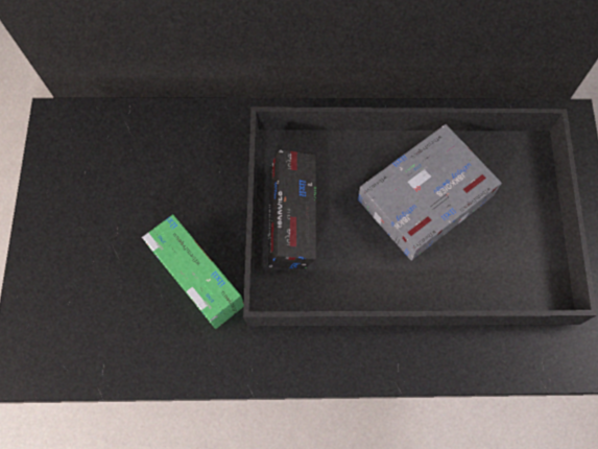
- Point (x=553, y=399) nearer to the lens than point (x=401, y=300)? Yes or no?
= No.
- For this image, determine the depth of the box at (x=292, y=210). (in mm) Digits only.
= 1177
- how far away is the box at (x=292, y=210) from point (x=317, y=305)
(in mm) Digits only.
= 177
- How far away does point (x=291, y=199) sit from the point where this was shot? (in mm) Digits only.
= 1183
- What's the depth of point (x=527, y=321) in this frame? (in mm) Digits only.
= 1146
